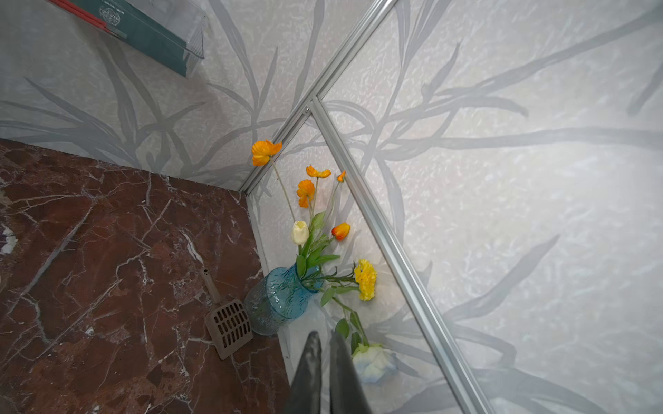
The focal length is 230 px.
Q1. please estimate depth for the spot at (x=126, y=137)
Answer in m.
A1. Looks like 0.584 m.

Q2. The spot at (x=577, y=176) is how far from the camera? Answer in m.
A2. Depth: 0.316 m.

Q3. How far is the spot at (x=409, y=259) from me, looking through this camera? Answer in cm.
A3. The spot at (x=409, y=259) sits about 45.1 cm away.

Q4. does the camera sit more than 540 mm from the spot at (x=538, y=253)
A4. No

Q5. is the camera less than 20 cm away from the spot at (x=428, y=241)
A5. No

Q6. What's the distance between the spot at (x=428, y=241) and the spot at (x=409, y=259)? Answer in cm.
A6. Straight line: 4.9 cm.

